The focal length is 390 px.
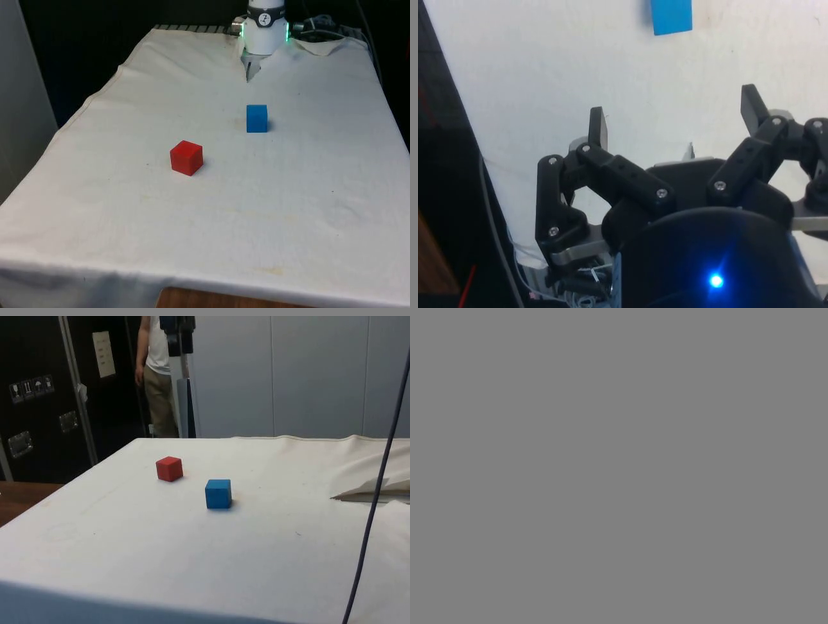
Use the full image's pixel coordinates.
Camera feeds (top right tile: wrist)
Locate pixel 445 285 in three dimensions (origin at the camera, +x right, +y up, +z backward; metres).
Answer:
(-0.466, -0.326, -1.026)

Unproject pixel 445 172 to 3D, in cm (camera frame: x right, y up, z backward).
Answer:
(-63.8, -4.1, -140.5)

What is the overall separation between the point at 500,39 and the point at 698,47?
0.941 ft

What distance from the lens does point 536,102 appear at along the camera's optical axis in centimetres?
63.6

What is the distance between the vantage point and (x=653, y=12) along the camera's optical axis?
48.3cm

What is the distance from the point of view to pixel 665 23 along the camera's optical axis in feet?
1.608

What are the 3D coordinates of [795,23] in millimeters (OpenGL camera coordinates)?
(234, 189, -537)

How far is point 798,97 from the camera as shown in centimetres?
61.1

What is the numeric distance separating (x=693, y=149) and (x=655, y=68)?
0.171m

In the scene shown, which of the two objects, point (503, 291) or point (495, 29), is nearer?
point (495, 29)

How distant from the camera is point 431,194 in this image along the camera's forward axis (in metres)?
1.339

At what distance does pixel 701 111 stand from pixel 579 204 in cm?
31.5

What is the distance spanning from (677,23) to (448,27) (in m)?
0.326

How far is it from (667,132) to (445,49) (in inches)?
14.47

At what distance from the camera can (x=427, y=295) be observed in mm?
1050

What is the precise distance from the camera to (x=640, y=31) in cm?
55.2

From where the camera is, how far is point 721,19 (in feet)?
1.765

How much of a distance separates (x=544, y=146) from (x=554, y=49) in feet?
0.606

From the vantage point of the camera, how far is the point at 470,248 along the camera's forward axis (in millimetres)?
1183

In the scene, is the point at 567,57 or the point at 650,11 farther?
the point at 567,57

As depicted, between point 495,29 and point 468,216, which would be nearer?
point 495,29

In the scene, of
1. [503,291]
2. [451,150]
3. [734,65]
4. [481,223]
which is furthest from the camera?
[451,150]

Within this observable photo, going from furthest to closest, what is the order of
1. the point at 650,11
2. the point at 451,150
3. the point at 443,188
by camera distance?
the point at 451,150 > the point at 443,188 > the point at 650,11
